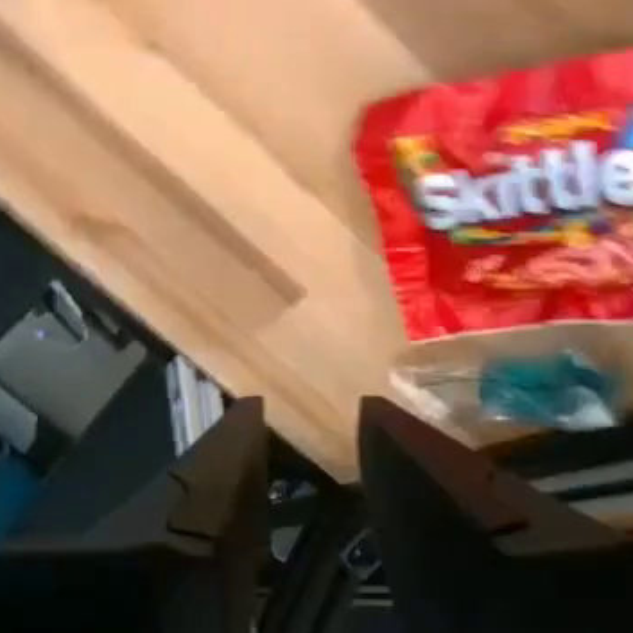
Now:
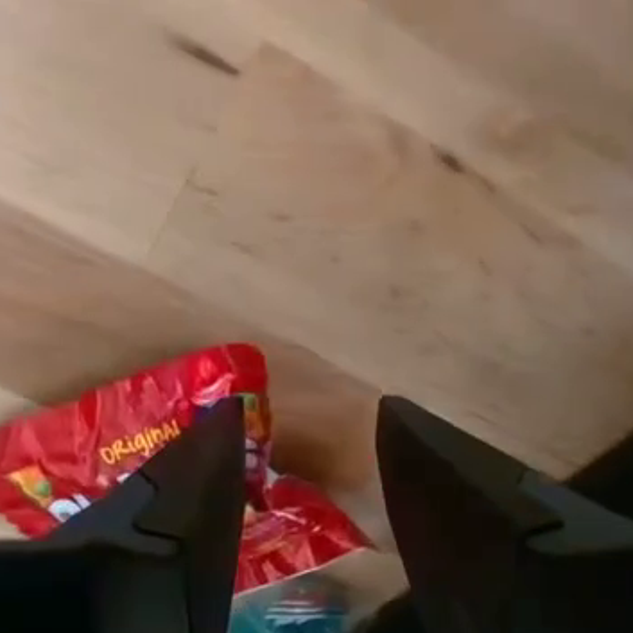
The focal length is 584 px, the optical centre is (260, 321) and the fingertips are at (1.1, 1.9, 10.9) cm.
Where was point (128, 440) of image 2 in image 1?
[543, 123]
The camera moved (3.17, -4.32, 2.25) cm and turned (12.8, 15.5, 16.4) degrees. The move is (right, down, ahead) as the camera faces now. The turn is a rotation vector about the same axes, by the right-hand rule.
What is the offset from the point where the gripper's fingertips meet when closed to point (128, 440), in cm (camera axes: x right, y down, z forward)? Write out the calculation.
Same point in image 1: (543, 123)
Lens distortion: small
Without the rotation = (543, 123) rotated by (-12.8, -15.5, -16.4) degrees = (318, 227)
Parallax in y = 227 − 440 = -213 px
Pixels from centre = 227 − 321 = -94 px
Depth = (focal length × move down − pixels from centre × move ahead) ÷ parallax = (584 × (-4.32) − (-94) × 2.25) ÷ (-213) = (-2522.88 − (-211.5)) ÷ (-213) = -2311.38 ÷ (-213) = 10.9 cm
Right of the camera = (x − centre x) × depth ÷ focal length = (128 − 260) × 10.9 ÷ 584 = -2.5 cm
Down from the camera = (y − centre y) × depth ÷ focal length = (440 − 321) × 10.9 ÷ 584 = 2.2 cm
From the fingertips = (right, down, depth) − fingertips = (-2.5, 2.2, 10.9) − (1.1, 1.9, 10.9) = (-3.6, 0.3, 0.0) cm
Between the fingers? maybe
